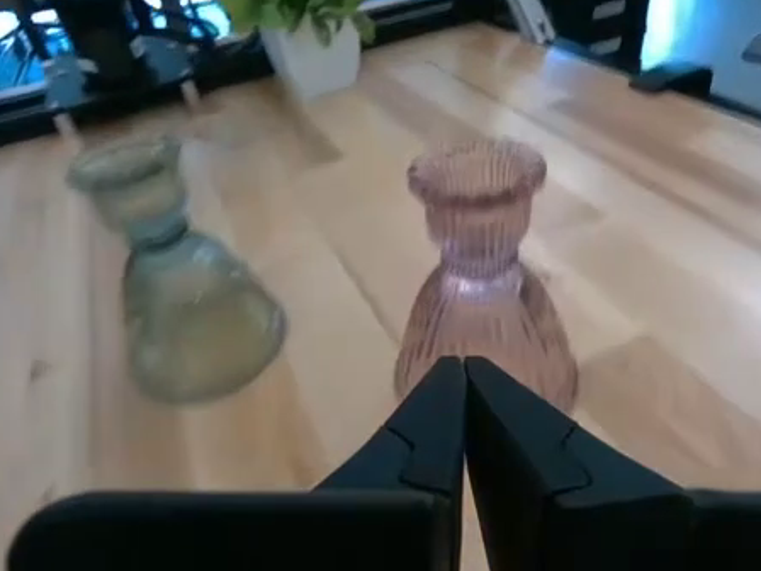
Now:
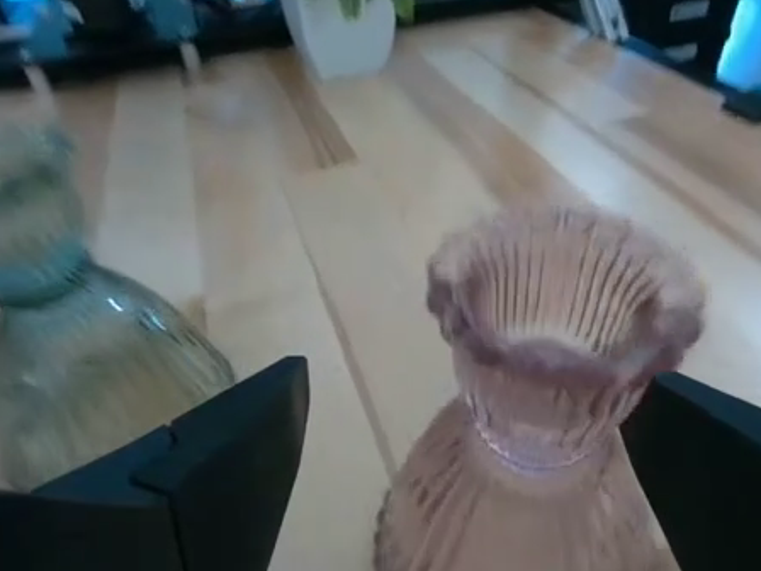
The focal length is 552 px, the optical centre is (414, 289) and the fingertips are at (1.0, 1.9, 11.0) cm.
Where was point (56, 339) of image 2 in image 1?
[169, 275]
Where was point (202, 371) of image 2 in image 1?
[261, 308]
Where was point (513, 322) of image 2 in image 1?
[460, 186]
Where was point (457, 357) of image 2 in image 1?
[433, 216]
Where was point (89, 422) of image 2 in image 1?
[192, 339]
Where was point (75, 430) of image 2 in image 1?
[184, 345]
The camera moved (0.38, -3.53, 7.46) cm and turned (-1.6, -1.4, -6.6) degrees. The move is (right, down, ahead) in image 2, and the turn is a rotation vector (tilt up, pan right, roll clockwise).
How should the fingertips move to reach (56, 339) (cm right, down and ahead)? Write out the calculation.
Match in image 1: (169, 275)
Lens distortion: small
Corrected for the turn = (169, 275) rotated by (1.6, 1.4, 6.6) degrees = (189, 233)
Shift in x = 189 − 56 = 133 px
Pixels from centre = 189 − 414 = -225 px
Depth = (focal length × move right − pixels from centre × move ahead) ÷ shift = (552 × 0.38 − (-225) × 7.46) ÷ 133 = (209.76 − (-1678.5)) ÷ 133 = 1888.26 ÷ 133 = 14.2 cm
Right of the camera = (x − centre x) × depth ÷ focal length = (56 − 414) × 14.2 ÷ 552 = -9.2 cm
Down from the camera = (y − centre y) × depth ÷ focal length = (339 − 289) × 14.2 ÷ 552 = 1.3 cm
Offset = (right, down, depth) − fingertips = (-9.2, 1.3, 14.2) − (1.0, 1.9, 11.0) = (-10.2, -0.6, 3.2) cm
Between the fingers? no
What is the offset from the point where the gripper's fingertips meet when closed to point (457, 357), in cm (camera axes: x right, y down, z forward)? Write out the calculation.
Match in image 1: (433, 216)
Lens distortion: small
Corrected for the turn = (433, 216) rotated by (1.6, 1.4, 6.6) degrees = (456, 204)
Shift in y = 204 − 357 = -153 px
Pixels from centre = 204 − 289 = -85 px
Depth = (focal length × move down − pixels from centre × move ahead) ÷ shift = (552 × (-3.53) − (-85) × 7.46) ÷ (-153) = (-1948.56 − (-634.1)) ÷ (-153) = -1314.46 ÷ (-153) = 8.6 cm
Right of the camera = (x − centre x) × depth ÷ focal length = (457 − 414) × 8.6 ÷ 552 = 0.7 cm
Down from the camera = (y − centre y) × depth ÷ focal length = (357 − 289) × 8.6 ÷ 552 = 1.1 cm
Offset = (right, down, depth) − fingertips = (0.7, 1.1, 8.6) − (1.0, 1.9, 11.0) = (-0.3, -0.8, -2.4) cm
Between the fingers? maybe
